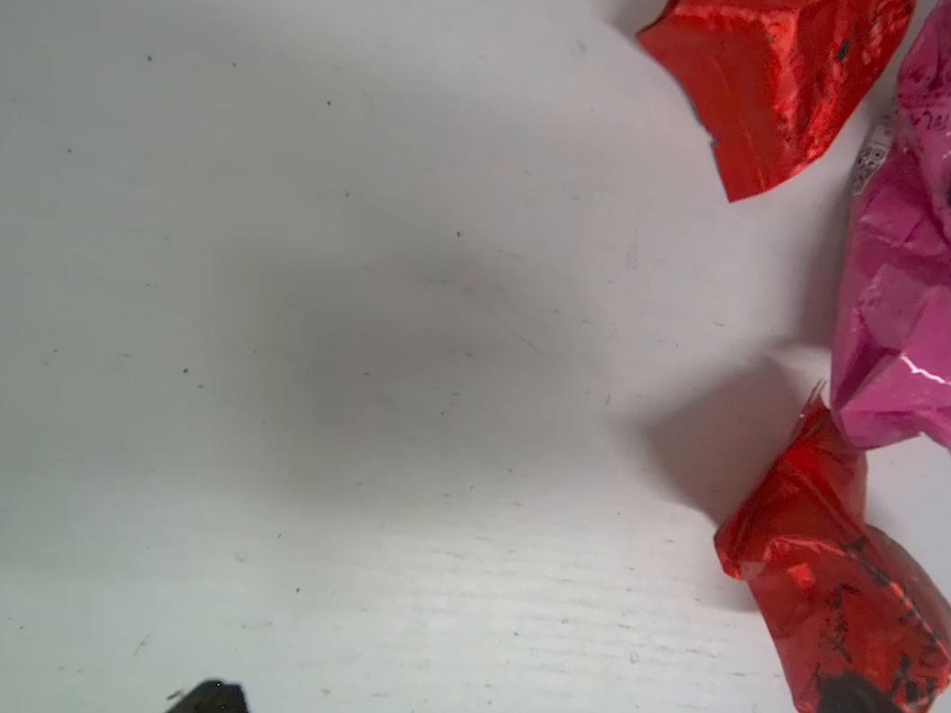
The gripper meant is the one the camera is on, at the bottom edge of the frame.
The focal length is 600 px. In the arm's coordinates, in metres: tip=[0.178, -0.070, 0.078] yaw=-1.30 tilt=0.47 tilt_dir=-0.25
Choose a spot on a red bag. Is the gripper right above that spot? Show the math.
Red bag: pixel (776, 37)
Going straight down, the gripper lands at: (478, 547)
Offset right in the image ≈ 0.067 m
Offset up in the image ≈ 0.118 m
Image right, in the arm's axes = (cos(yaw), sin(yaw)) = (cos(-1.30), sin(-1.30)) = (0.267, -0.964)
Image up, in the arm's axes = (-sin(yaw), cos(yaw)) = (0.964, 0.267)
Move = offset right · image right + offset up · image up = 0.067 · (0.267, -0.964) + 0.118 · (0.964, 0.267) = (0.132, -0.033) m
New position = tip + move = (0.178, -0.070) + (0.132, -0.033) = (0.310, -0.103) m
Length of the move = √(0.132² + (-0.033)²) = 0.136 m
Lined up (within 0.02 m)? 0.136 ≥ 0.02, so no
